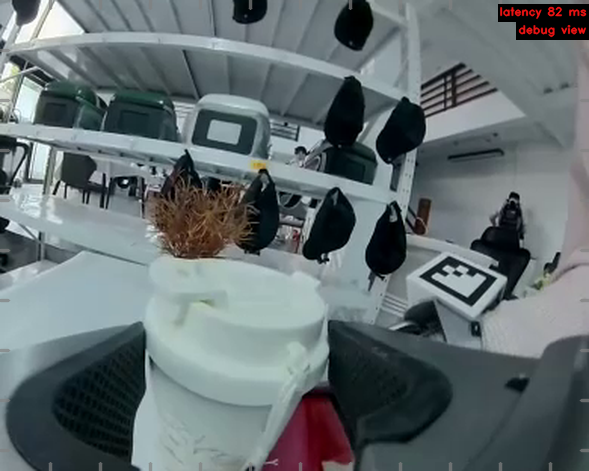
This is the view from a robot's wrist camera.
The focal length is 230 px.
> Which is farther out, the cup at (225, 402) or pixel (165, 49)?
Pixel (165, 49) is further away.
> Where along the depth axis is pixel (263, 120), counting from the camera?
Approximately 30.6 inches.
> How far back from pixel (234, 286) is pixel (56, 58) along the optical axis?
Around 16.9 inches, I think.
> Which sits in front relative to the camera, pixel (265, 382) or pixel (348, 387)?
The closer one is pixel (265, 382).
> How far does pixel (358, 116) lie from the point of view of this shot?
The camera is 28.7 inches from pixel (358, 116).
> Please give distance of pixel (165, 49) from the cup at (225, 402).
Roughly 42.6 inches.
